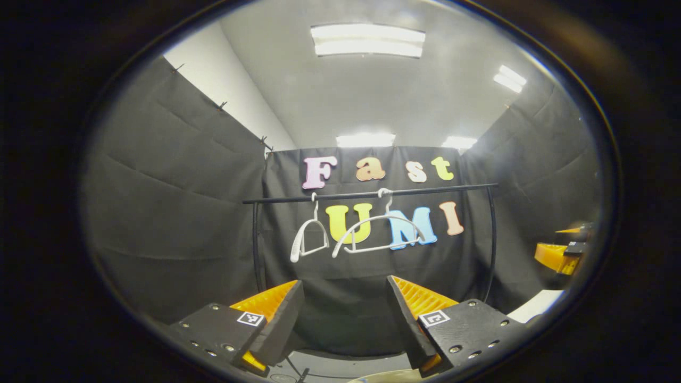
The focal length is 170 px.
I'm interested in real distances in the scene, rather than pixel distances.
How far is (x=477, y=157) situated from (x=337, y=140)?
2.808 meters

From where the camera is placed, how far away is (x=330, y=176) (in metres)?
1.438

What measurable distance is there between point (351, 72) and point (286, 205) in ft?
6.922

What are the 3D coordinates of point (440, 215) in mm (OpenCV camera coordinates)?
(758, 191, 1123)

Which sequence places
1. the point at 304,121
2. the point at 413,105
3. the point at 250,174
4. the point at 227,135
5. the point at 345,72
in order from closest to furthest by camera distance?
the point at 227,135 → the point at 250,174 → the point at 345,72 → the point at 413,105 → the point at 304,121

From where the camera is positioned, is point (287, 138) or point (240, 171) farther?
point (287, 138)

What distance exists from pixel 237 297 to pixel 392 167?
5.431ft

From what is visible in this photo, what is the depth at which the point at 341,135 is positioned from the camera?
3.330 m

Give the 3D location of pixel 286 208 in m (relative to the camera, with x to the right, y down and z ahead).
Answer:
(-0.420, 0.131, 1.279)

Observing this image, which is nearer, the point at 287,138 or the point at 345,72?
the point at 345,72

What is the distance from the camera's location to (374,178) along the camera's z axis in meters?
1.423

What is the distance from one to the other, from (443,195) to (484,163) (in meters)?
0.559

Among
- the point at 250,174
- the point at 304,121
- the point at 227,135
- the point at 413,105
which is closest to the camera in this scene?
the point at 227,135

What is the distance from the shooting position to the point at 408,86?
1.832 meters

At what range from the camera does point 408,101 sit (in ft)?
7.022

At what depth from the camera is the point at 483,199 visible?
0.951 m

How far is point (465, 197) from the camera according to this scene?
111.5 centimetres

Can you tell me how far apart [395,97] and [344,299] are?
2843 mm

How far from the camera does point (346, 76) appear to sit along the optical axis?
72.37 inches

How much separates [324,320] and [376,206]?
1018 millimetres

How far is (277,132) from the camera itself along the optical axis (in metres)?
2.560

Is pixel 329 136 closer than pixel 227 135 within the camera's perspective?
No

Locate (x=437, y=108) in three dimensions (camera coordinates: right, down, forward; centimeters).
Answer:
(156.2, -156.1, 209.2)
